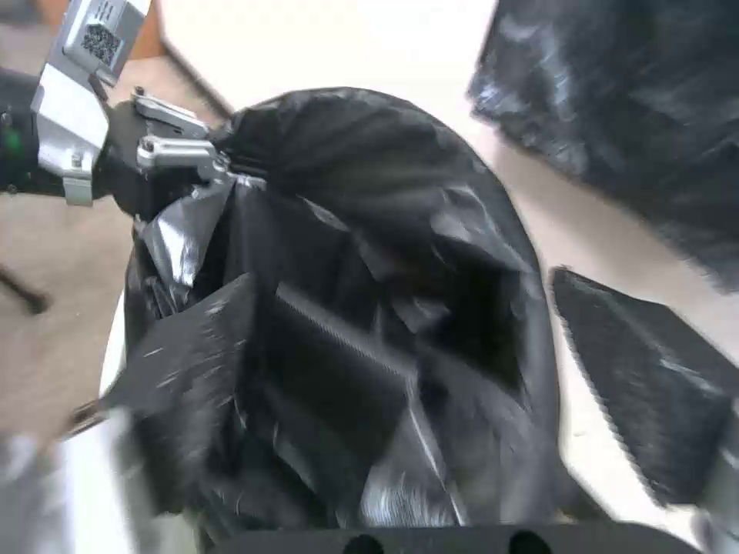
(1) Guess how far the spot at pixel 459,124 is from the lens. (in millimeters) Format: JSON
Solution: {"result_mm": 571}
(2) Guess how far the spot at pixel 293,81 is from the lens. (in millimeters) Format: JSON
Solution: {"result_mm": 880}
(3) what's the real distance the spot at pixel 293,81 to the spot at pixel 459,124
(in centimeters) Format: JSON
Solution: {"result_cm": 47.9}
